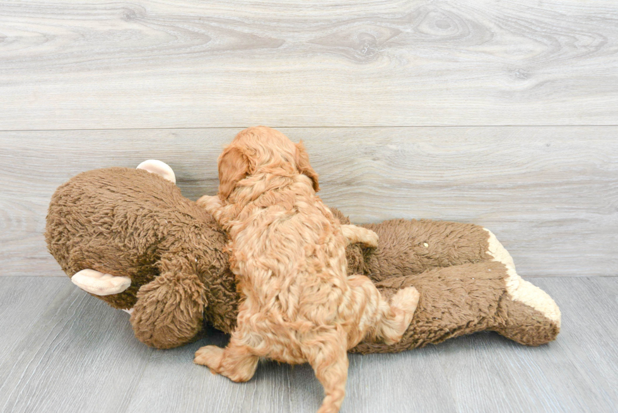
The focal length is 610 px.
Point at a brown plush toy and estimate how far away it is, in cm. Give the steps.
Pixel: (200, 287)
Opposite edges: (45, 234), (556, 306)
Apparent size = sqrt((556 - 45)^2 + (306 - 234)^2) = 516 px
Real size ≈ 55.0 cm
Depth = focal length * real size / apparent size = 610 * 55.0 / 516 = 65.0 cm
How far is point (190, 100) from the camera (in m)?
0.72
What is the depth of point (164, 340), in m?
0.64
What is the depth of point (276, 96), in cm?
71.5
